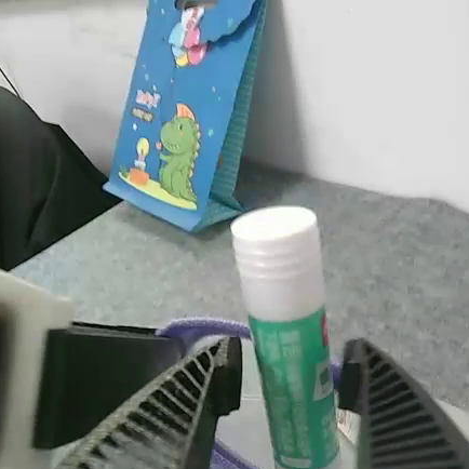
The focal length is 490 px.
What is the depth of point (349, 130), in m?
0.524
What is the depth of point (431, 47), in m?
0.416
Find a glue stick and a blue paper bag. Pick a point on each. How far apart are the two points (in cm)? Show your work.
Glue stick: at (276, 238), depth ≈ 10.7 cm
Blue paper bag: at (179, 145), depth ≈ 54.9 cm
Difference across the image ≈ 17.0 cm
Depth difference = 54.9 − 10.7 = 44.2 cm
Total distance = √(difference across the image² + depth difference²) = √(17.0² + 44.2²) = 47.4 cm
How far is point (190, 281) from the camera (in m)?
0.479
